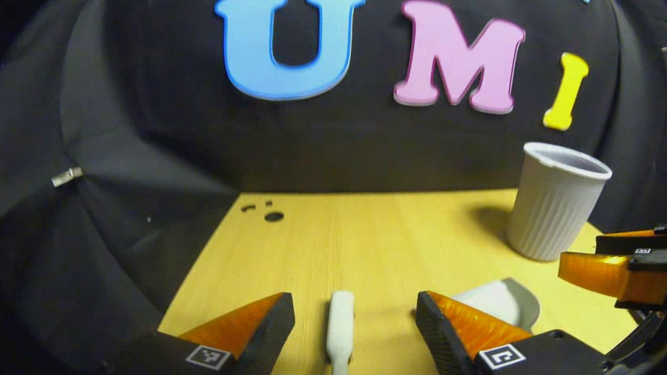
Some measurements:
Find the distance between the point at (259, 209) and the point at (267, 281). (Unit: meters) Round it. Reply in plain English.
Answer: Straight-line distance, the point at (259, 209) to the point at (267, 281): 0.29 meters.
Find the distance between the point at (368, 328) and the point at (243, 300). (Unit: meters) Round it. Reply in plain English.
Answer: Straight-line distance, the point at (368, 328) to the point at (243, 300): 0.21 meters.
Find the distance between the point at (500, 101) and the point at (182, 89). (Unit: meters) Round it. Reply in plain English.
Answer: Straight-line distance, the point at (500, 101) to the point at (182, 89): 0.86 meters.
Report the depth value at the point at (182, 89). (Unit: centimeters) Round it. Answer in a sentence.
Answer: From the viewpoint of this photo, the point at (182, 89) is 54 centimeters away.
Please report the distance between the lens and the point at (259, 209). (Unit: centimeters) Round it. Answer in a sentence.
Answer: The point at (259, 209) lies at roughly 68 centimeters from the camera.
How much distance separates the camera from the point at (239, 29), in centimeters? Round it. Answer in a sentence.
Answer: The estimated depth of the point at (239, 29) from the camera is 47 centimeters.
